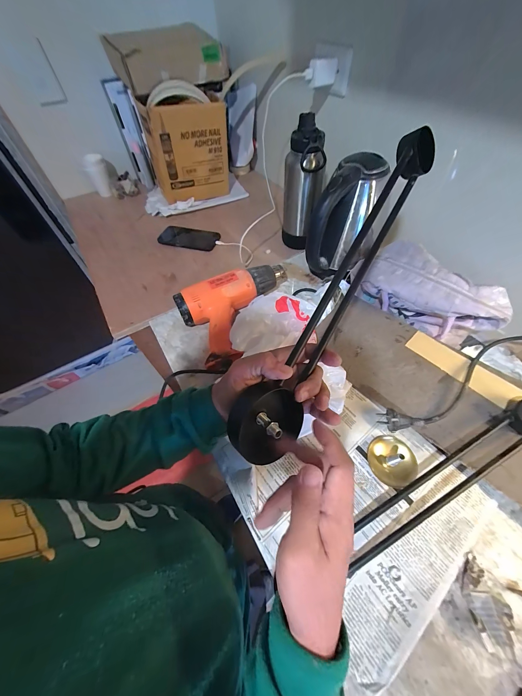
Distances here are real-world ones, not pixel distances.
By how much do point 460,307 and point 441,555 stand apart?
1.107 ft

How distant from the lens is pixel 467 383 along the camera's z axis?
39.2 centimetres

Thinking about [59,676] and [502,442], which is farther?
[502,442]

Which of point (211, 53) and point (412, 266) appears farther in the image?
point (211, 53)

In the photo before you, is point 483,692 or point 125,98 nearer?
point 483,692

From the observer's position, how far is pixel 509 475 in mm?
339

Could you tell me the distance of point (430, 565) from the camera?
0.310m

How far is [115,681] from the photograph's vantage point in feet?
0.542

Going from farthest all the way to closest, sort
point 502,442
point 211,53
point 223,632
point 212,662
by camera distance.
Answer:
point 211,53
point 502,442
point 223,632
point 212,662

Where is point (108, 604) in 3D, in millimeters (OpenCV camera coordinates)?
(-115, 193, 189)

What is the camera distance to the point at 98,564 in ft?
0.645

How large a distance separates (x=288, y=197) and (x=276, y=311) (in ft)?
1.089

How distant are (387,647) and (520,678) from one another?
0.436ft

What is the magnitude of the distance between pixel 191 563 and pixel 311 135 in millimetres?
706

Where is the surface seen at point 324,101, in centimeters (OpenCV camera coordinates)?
(15.3, -60.0, 61.2)

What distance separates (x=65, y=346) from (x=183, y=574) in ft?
4.468

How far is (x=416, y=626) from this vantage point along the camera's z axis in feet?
0.916

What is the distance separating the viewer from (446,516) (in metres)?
0.335

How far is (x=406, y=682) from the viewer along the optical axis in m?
0.265

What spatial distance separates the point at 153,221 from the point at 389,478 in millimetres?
889

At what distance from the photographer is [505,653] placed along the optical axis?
27.2 cm

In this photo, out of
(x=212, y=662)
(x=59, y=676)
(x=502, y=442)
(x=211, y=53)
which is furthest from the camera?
(x=211, y=53)

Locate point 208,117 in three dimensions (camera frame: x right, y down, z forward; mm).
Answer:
(-139, -613, 668)
